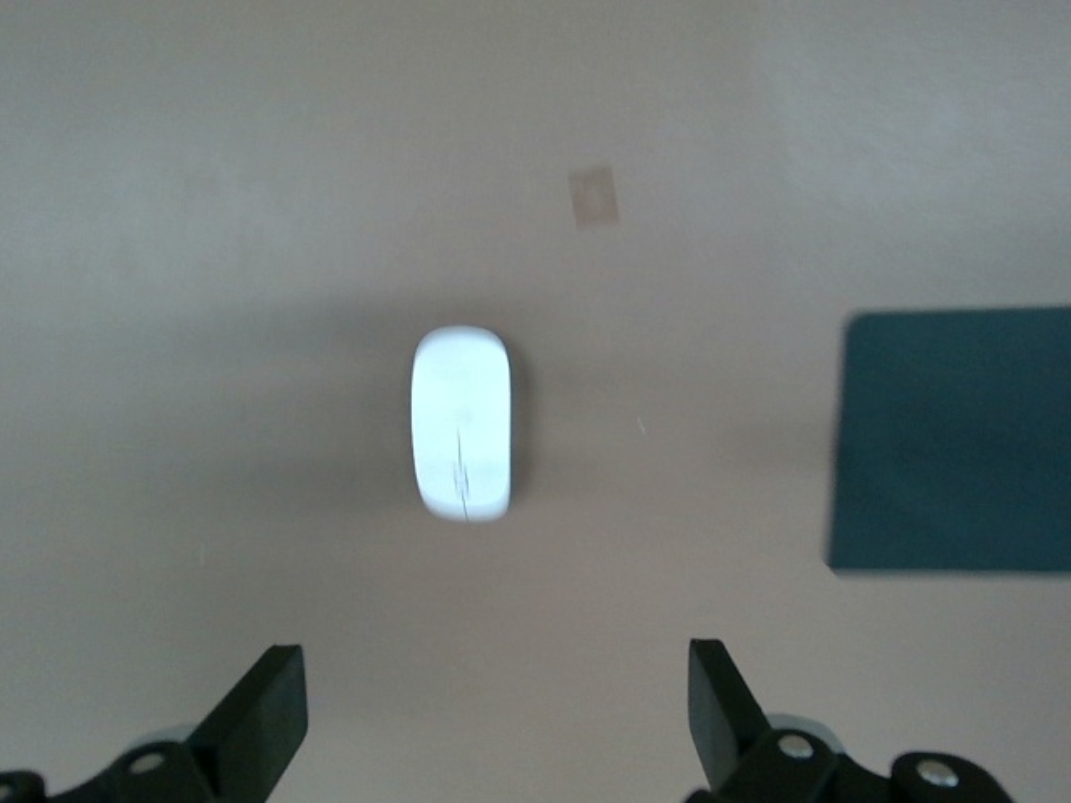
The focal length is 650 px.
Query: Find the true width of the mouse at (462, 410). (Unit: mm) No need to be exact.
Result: 57
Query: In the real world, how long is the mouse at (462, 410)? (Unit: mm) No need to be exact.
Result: 122
